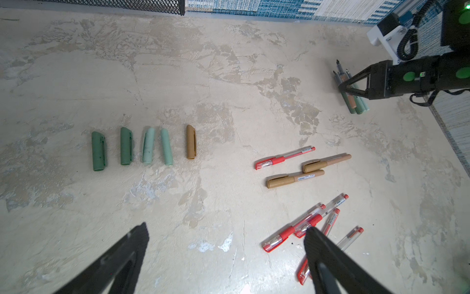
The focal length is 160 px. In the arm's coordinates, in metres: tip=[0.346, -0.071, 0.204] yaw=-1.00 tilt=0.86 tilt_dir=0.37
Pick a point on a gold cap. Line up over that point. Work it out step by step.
Gold cap: pixel (191, 141)
Where the gripper would land: (197, 221)
Gap right in the image ≈ -0.018 m
Gap up in the image ≈ 0.121 m
Image right, in the arm's axes = (cos(yaw), sin(yaw)) = (cos(-1.00), sin(-1.00)) = (0.540, -0.841)
Image up, in the arm's axes = (-sin(yaw), cos(yaw)) = (0.841, 0.540)
Move = gap right × image right + gap up × image up = -0.018 × (0.540, -0.841) + 0.121 × (0.841, 0.540) = (0.092, 0.080) m
New position = tip + move = (0.346, -0.071) + (0.092, 0.080) = (0.438, 0.009) m
Distance to move = √(0.092² + 0.080²) = 0.122 m
Lined up to begin with (within 0.02 m)? 0.122 ≥ 0.02, so no
